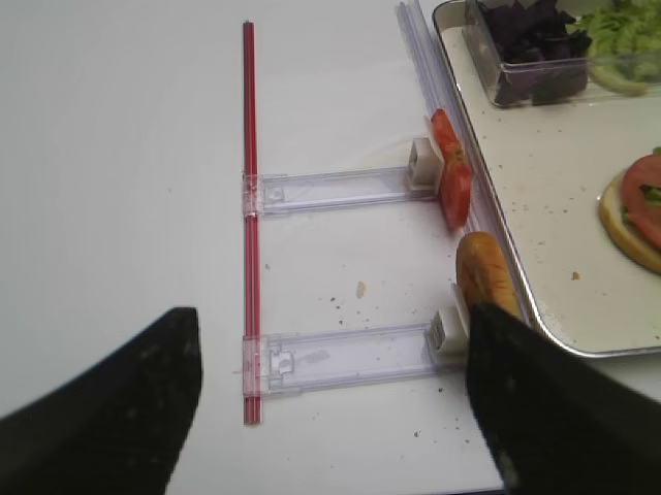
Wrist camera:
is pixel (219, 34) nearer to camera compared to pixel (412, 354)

no

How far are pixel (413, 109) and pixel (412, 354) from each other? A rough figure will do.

approx. 227 mm

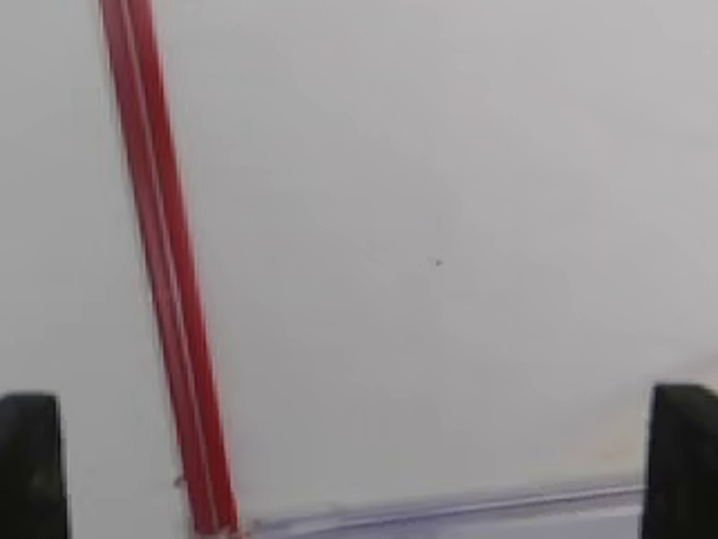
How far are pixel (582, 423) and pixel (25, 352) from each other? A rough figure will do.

approx. 130 mm

